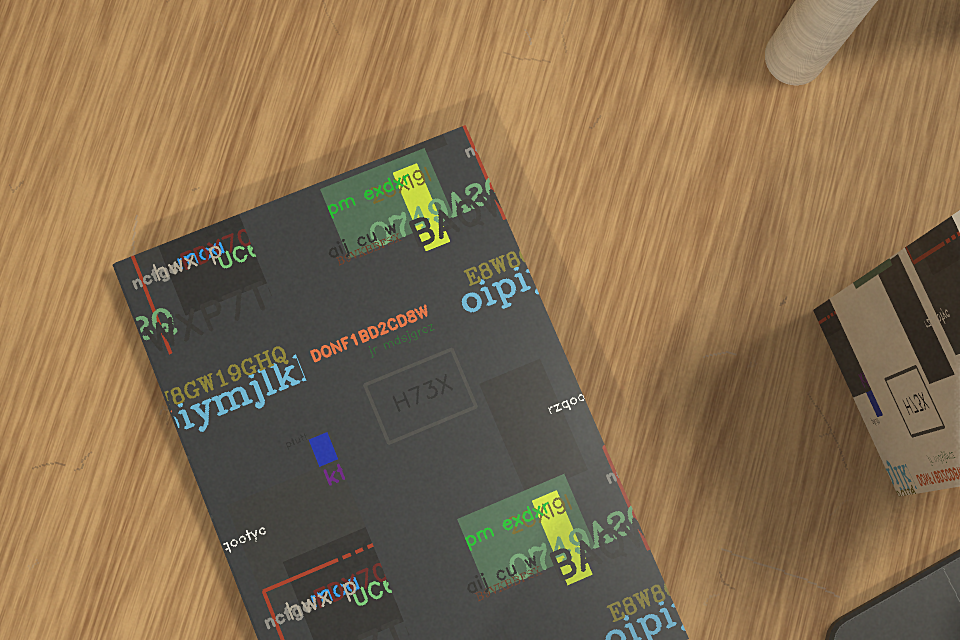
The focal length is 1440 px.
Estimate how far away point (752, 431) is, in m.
0.557
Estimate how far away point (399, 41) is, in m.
0.579
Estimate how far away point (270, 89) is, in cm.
57.3
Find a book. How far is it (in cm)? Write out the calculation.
Pixel: (392, 417)
Edges: (213, 524), (576, 382)
Apparent size = √((576 − 213)² + (524 − 382)²) = 390 px
Actual size ≈ 14.5 cm
Depth = focal length × actual size / apparent size = 1440 × 14.5 / 390 = 53.5 cm
